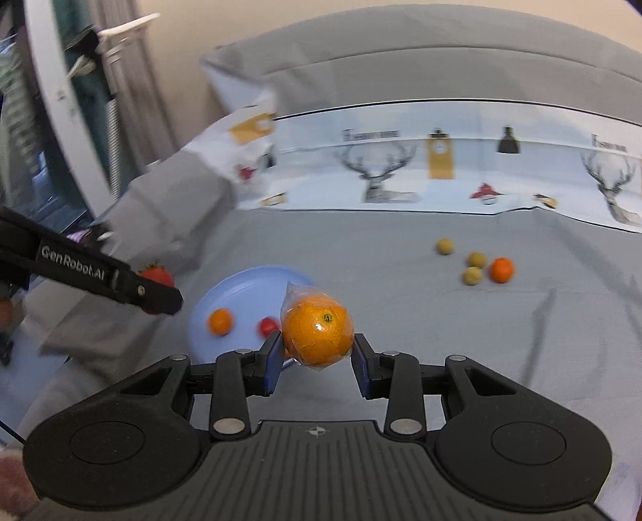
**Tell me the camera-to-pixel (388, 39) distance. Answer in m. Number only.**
0.499

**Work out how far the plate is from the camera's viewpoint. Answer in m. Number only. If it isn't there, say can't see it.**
0.460

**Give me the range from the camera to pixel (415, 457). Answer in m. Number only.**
0.047

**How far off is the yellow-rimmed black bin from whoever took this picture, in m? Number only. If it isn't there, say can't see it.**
can't see it

